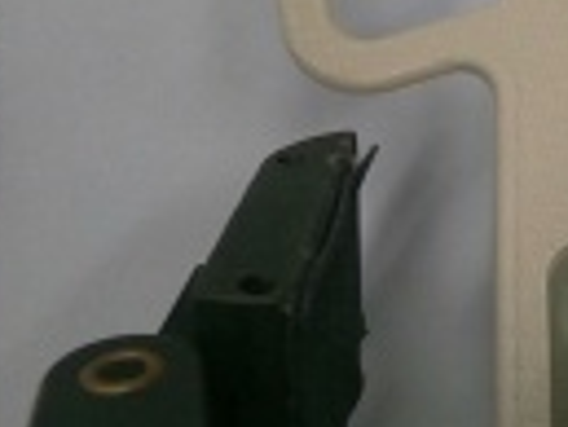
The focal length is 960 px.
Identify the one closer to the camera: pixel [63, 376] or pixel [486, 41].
Pixel [63, 376].
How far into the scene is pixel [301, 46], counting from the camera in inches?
Around 4.9 inches.
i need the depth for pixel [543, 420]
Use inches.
Around 4.1 inches.
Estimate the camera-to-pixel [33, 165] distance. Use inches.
Around 5.0 inches.
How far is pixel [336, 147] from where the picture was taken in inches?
Around 3.8 inches.
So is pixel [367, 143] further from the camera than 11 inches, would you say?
Nope.
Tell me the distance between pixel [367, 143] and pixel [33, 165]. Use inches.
Around 1.6 inches.
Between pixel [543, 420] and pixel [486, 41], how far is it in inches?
Around 1.9 inches.
